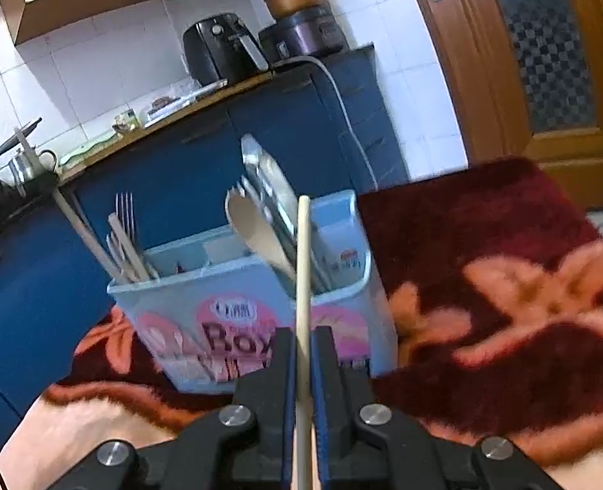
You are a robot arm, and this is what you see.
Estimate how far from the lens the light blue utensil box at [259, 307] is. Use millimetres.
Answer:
Roughly 235 millimetres
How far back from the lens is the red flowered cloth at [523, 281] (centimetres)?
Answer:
Roughly 26.1 centimetres
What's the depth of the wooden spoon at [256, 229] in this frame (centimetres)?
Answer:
Roughly 26.6 centimetres
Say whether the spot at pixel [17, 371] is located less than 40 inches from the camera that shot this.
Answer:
Yes
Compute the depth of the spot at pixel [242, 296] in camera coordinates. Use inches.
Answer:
Roughly 9.2 inches
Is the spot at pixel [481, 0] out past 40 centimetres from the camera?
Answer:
Yes
